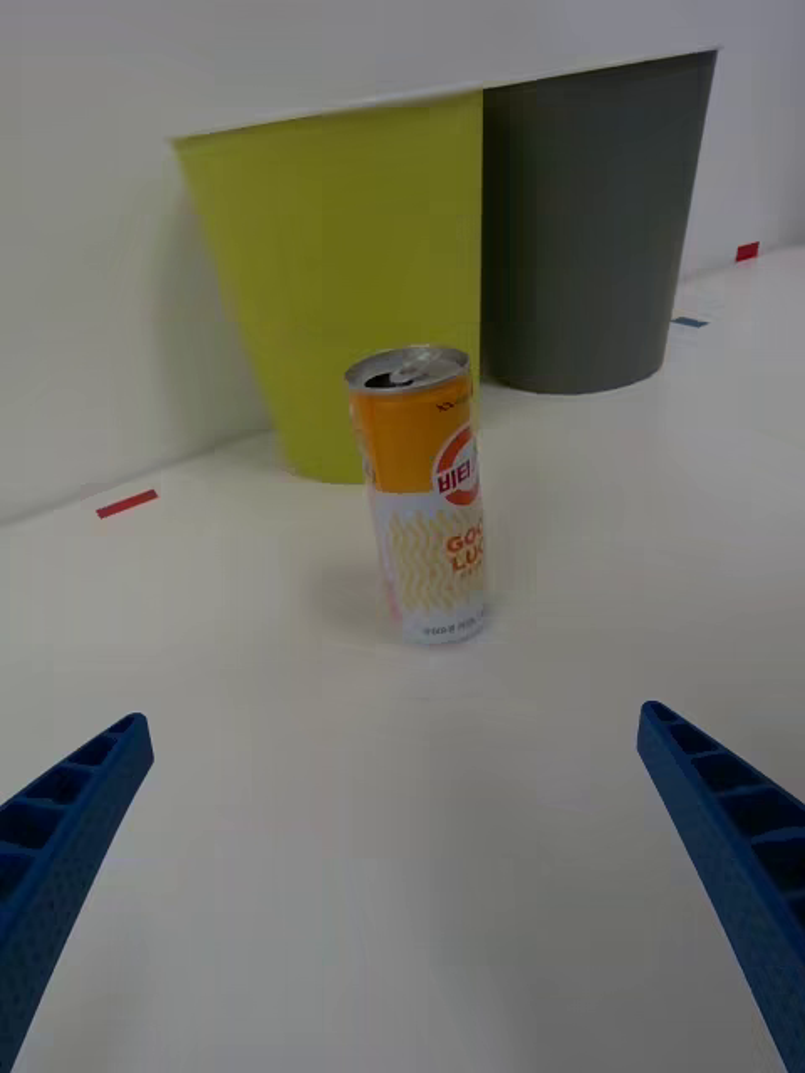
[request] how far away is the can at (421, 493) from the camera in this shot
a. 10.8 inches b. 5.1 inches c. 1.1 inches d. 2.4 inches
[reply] a
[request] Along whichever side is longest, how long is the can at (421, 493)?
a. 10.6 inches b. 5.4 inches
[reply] b
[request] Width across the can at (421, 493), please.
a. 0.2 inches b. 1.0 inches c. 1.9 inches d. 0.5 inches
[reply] c
